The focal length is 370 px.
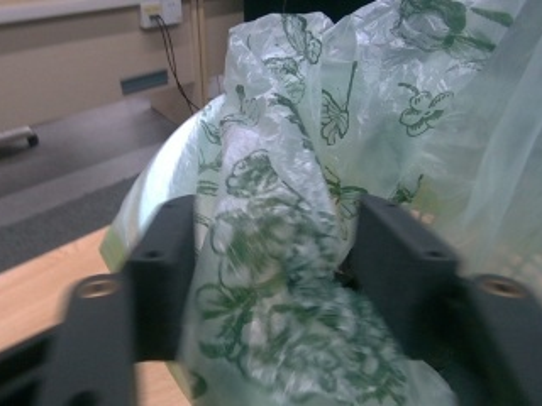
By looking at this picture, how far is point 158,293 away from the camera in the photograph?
7.2cm

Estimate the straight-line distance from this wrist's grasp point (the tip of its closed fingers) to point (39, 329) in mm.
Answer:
368

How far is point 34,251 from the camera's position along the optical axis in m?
1.192

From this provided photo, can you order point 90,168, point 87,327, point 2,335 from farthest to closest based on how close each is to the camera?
point 90,168
point 2,335
point 87,327

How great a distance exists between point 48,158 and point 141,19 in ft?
2.626

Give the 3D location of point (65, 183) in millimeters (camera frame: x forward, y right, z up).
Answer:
(1505, -885, 84)

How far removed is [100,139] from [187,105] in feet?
1.569

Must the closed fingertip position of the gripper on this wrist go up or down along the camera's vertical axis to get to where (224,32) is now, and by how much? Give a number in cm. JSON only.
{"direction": "up", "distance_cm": 76.7}

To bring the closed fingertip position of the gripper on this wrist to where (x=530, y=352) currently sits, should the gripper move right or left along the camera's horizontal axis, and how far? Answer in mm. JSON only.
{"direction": "right", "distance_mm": 36}

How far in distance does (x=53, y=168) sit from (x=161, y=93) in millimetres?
709

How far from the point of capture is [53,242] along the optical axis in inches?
48.42

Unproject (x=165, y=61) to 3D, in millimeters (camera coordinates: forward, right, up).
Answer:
(1510, -447, 595)

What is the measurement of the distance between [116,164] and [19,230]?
507 millimetres

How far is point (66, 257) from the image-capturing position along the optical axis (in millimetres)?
441

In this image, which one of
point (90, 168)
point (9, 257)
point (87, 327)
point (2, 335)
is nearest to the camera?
point (87, 327)

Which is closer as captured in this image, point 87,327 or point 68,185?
point 87,327

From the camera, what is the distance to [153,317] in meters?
0.073

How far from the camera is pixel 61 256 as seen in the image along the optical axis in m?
0.442

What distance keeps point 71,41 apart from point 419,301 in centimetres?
149.3

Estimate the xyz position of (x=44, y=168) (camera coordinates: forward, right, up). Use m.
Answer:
(1.585, -1.030, 0.158)

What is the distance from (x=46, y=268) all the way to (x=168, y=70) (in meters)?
1.302

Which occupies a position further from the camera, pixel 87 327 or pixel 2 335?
pixel 2 335

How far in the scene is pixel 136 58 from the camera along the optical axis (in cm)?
141.9

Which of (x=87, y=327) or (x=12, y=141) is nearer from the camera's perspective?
(x=87, y=327)

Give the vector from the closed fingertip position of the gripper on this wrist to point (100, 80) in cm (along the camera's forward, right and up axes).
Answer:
(125.6, -66.0, 48.5)

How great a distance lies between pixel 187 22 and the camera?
148.7 centimetres

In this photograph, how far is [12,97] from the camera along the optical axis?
3.895 ft
